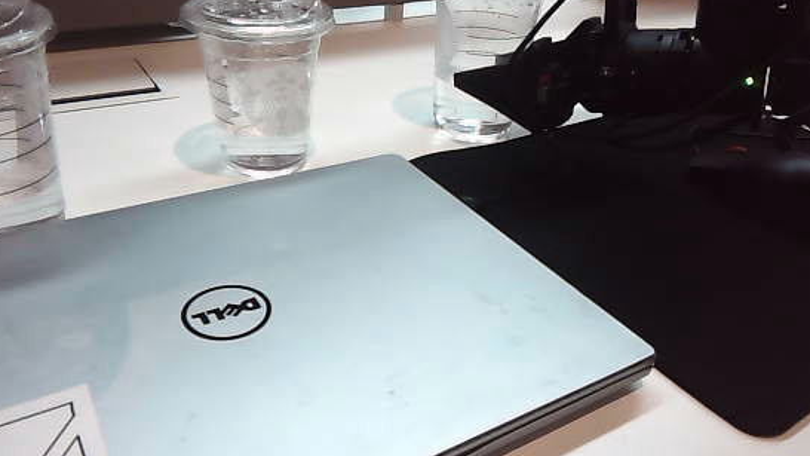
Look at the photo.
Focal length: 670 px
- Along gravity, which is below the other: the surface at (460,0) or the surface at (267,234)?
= surface at (267,234)
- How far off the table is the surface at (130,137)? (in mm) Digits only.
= 0
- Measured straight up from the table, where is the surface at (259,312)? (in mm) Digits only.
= 20
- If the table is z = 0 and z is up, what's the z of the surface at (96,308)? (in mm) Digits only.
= 20
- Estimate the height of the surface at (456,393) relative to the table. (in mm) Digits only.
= 19
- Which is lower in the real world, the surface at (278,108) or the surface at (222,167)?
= surface at (222,167)
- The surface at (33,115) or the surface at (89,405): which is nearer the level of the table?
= surface at (89,405)
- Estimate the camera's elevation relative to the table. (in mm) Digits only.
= 223
